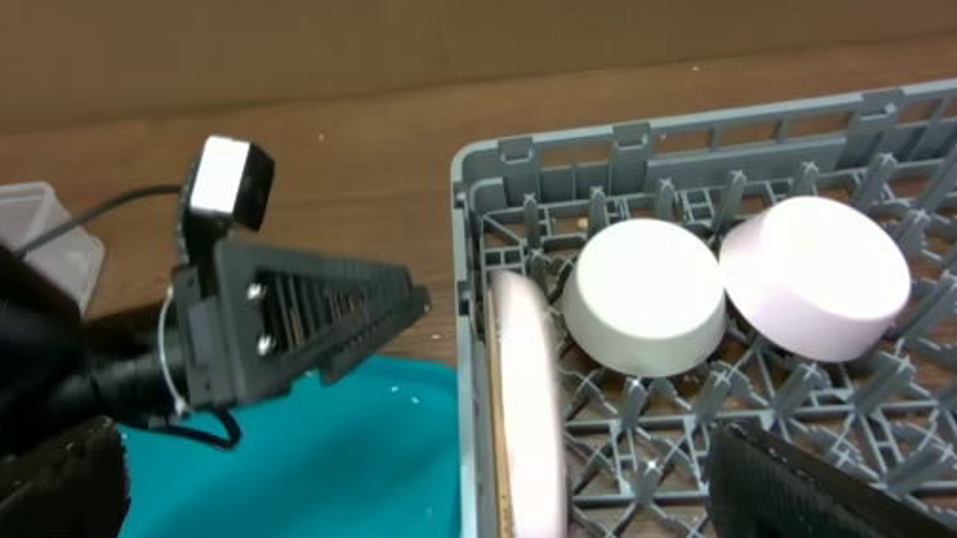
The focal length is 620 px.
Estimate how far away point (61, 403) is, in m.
0.276
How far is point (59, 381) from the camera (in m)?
0.275
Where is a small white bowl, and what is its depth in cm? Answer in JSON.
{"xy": [817, 280], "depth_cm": 39.8}
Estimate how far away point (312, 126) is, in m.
0.738
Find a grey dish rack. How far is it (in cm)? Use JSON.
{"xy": [910, 413], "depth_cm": 42.4}
